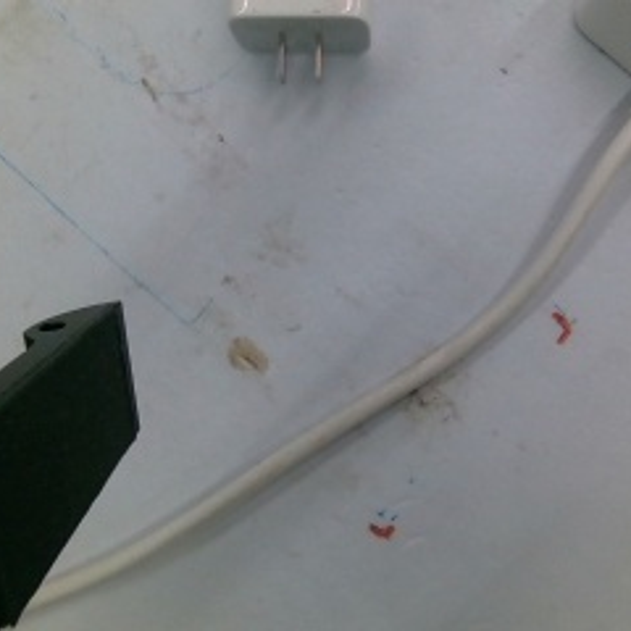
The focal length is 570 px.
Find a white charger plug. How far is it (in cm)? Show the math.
Pixel: (285, 27)
Edge pixels: (237, 40), (369, 40)
Span in the image = 369 − 237 = 132 px
Real span ≈ 4.6 cm
Distance from the camera = focal length × real span / span in the image = 570 × 4.6 / 132 = 19.9 cm
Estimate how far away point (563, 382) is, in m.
0.201
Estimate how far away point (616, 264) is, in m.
0.200
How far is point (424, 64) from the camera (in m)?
0.205
